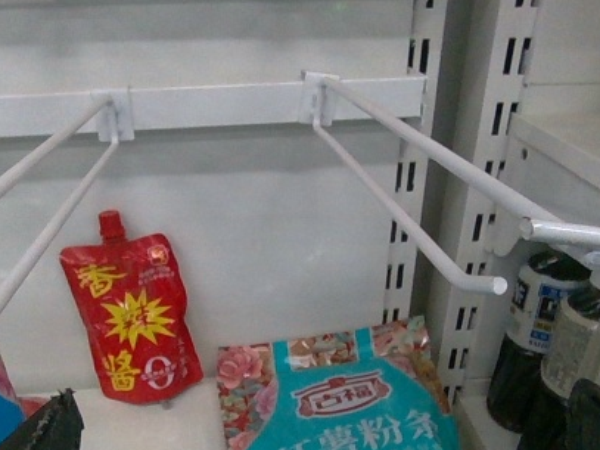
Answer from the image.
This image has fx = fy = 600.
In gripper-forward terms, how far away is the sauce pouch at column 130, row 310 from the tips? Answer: 35.3 centimeters ahead.
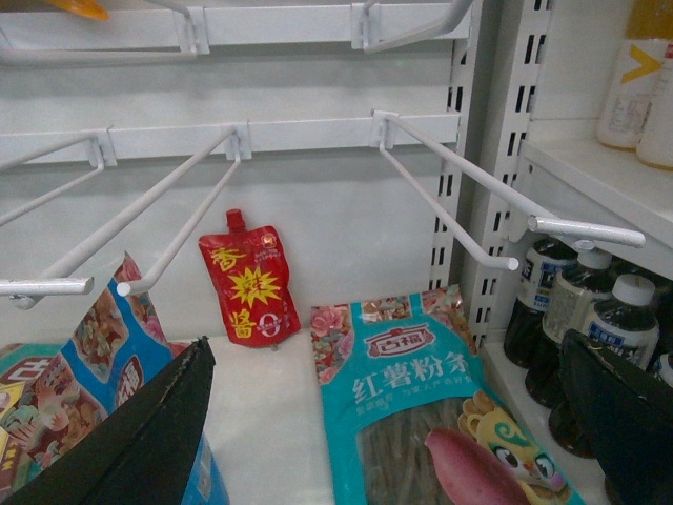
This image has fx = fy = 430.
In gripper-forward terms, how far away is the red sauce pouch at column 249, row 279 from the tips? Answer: 35.3 centimeters ahead.
